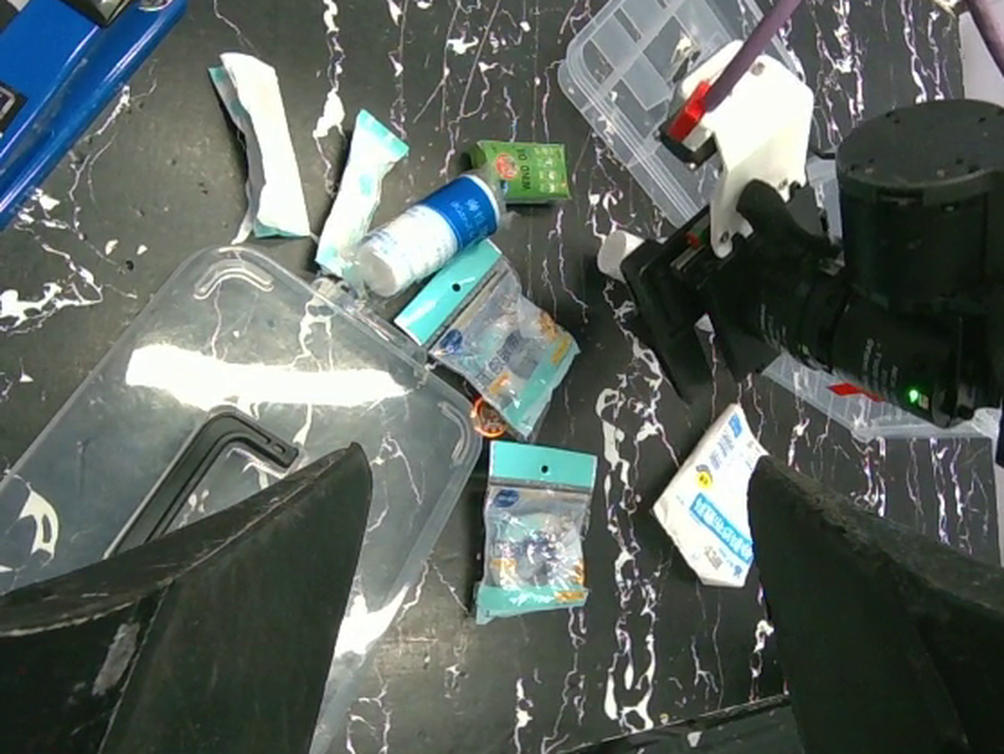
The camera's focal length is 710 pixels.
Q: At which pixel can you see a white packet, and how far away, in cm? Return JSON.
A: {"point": [720, 499], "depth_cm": 47.9}
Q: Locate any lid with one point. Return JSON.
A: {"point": [216, 427]}
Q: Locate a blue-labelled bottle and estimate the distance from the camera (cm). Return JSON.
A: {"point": [423, 238], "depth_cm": 35.0}
